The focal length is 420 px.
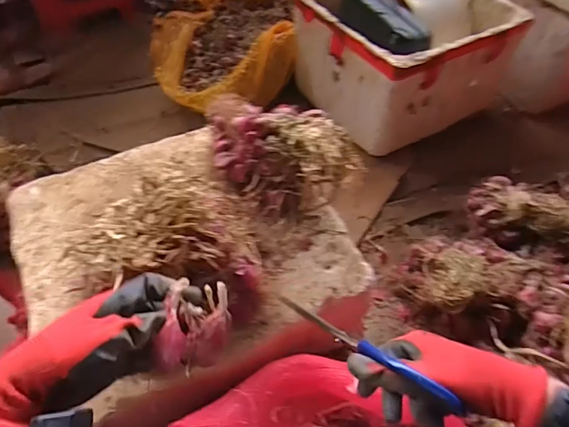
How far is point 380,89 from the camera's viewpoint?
955 mm

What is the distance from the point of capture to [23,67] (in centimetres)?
137.2

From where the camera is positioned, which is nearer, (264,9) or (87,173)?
(87,173)

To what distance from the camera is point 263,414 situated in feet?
1.63

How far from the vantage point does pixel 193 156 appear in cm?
70.9

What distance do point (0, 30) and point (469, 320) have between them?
1.82 meters

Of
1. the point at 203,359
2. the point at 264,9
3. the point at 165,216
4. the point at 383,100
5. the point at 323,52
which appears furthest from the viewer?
the point at 264,9

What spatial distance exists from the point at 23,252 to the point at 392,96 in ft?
2.56

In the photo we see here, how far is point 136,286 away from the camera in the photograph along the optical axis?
35.9 centimetres

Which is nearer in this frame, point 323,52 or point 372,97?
point 372,97

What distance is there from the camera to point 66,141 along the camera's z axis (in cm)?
115.0

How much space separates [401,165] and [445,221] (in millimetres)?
186

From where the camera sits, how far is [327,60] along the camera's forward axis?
1110 mm

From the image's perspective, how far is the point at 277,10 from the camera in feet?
4.59

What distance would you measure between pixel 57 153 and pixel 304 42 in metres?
0.73

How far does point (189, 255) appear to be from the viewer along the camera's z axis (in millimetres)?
458

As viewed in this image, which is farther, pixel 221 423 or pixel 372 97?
pixel 372 97

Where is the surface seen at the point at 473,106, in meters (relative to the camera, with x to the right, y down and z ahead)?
(0.575, -0.325, 1.255)

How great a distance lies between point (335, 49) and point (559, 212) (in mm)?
628

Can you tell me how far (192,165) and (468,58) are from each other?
2.522 feet

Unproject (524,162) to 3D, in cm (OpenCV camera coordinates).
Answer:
(72.2, -15.5, 124.2)

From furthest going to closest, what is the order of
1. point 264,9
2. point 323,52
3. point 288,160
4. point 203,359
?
point 264,9 → point 323,52 → point 288,160 → point 203,359

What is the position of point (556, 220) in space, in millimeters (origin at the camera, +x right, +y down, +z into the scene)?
(577, 15, 875)
